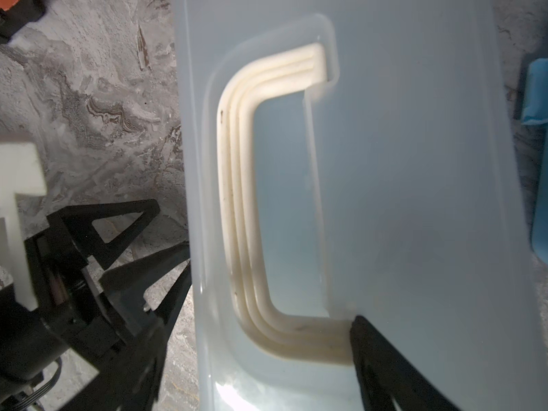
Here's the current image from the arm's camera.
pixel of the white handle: (242, 213)
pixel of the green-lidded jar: Not in the image
